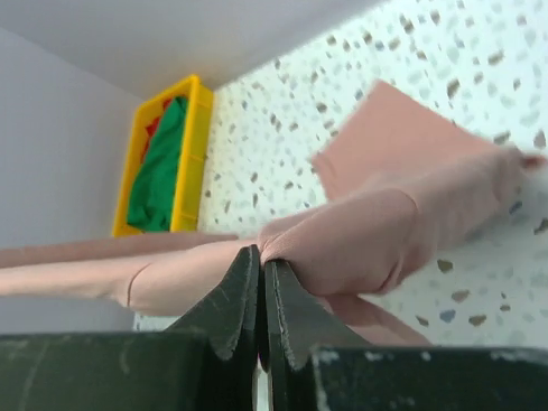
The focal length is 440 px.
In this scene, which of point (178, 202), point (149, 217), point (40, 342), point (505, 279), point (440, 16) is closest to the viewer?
point (40, 342)

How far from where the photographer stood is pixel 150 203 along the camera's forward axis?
2.999 feet

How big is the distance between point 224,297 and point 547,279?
1.491 feet

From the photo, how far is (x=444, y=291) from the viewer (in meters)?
0.511

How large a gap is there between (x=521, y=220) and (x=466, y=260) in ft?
0.237

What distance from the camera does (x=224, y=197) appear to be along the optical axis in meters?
0.846

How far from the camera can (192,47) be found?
2.910 feet

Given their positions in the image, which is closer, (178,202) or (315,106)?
(315,106)

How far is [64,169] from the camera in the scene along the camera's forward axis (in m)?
0.938

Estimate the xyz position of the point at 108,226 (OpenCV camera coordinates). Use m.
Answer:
(-0.378, 0.048, 0.997)

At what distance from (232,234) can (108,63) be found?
497mm

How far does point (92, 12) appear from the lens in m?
0.809

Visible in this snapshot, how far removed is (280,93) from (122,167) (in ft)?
1.489

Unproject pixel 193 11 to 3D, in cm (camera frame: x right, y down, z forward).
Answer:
(-14.7, -35.3, 79.0)

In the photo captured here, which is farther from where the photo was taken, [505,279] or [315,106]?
[315,106]

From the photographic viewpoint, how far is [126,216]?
1.008 meters

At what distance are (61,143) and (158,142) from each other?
0.210 meters

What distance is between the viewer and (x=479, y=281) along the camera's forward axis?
489 mm

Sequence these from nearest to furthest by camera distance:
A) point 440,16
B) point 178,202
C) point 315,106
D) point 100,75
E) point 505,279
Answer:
point 505,279 < point 440,16 < point 315,106 < point 178,202 < point 100,75

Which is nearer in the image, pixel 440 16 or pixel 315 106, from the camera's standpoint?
pixel 440 16

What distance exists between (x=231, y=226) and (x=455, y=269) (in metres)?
0.416

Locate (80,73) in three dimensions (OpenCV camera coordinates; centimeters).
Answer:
(-44.3, -30.2, 98.9)

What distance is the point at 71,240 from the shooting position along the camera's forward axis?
3.053ft
